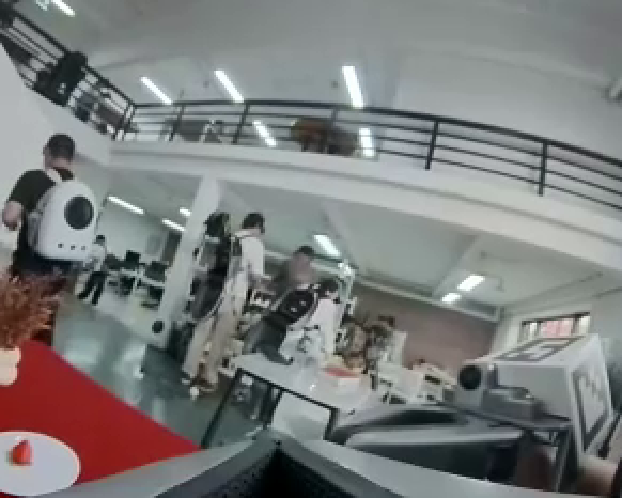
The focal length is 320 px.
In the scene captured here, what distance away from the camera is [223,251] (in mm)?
3064

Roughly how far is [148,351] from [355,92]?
165.03 inches

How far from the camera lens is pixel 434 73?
388.5 centimetres

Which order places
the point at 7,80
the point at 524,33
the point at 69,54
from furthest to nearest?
the point at 69,54, the point at 524,33, the point at 7,80

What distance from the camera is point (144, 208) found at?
5365mm

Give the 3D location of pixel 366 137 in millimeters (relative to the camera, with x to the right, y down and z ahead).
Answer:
(715, -1412, 4068)

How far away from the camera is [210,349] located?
2880 millimetres

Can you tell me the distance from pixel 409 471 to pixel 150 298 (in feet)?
18.033

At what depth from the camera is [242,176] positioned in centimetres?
401.4

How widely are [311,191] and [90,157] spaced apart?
3637 millimetres

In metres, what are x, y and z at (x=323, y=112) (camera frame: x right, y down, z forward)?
(0.196, -1.852, 4.284)

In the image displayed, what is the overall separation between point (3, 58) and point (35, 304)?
3409 mm

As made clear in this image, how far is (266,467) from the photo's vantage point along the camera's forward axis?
91 millimetres

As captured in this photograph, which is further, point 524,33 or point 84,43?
point 84,43

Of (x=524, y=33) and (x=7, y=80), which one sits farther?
(x=524, y=33)

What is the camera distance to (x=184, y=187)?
4772 mm

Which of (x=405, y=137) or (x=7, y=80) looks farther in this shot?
(x=405, y=137)

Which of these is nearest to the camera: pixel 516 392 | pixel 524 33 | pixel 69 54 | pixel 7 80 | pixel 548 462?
pixel 548 462

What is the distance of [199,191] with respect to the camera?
4155 millimetres

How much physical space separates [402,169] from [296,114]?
177.0cm

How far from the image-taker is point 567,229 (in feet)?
9.816

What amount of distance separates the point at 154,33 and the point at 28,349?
5.595 m

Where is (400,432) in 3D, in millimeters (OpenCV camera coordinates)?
(51, 98, 158)
